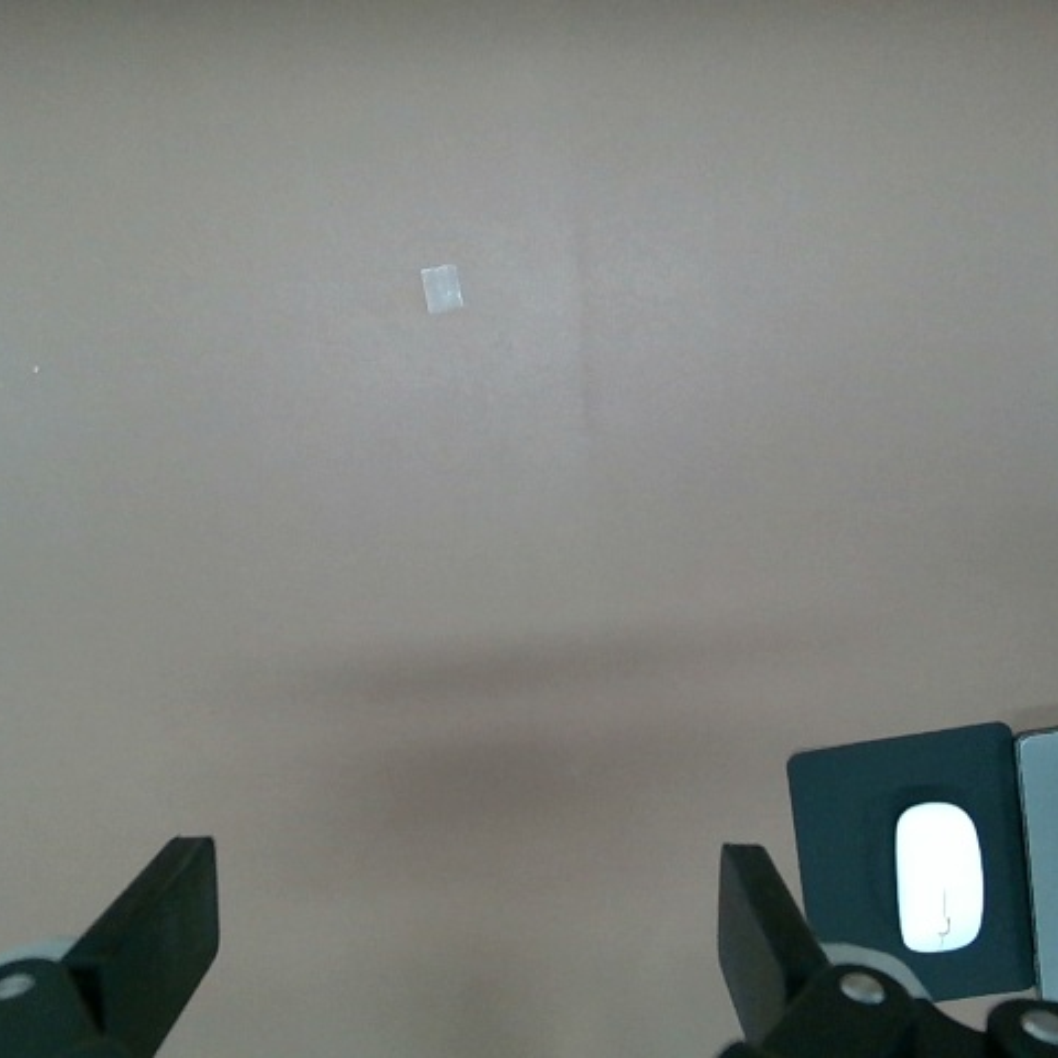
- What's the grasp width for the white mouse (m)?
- 0.059 meters
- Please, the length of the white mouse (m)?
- 0.110 meters
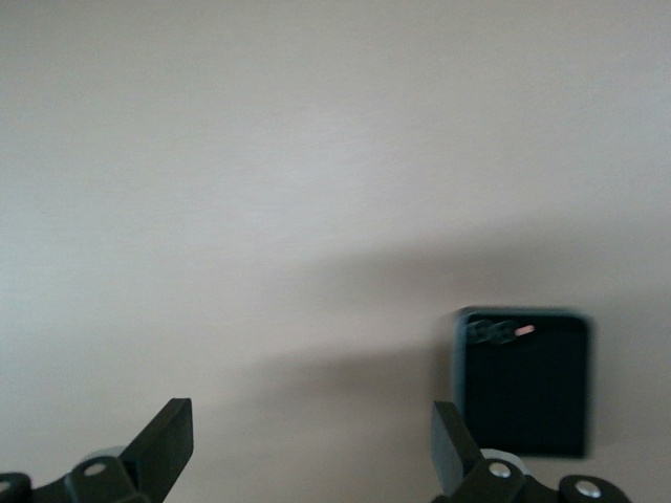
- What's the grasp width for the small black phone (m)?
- 0.069 meters
